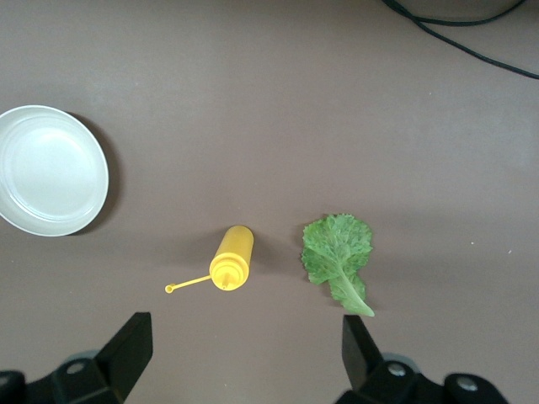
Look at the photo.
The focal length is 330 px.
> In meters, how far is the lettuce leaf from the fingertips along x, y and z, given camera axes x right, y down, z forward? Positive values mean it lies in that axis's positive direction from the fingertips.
(0.114, 0.009, 0.341)
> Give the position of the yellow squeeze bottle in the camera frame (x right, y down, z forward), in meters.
(-0.048, 0.074, 0.375)
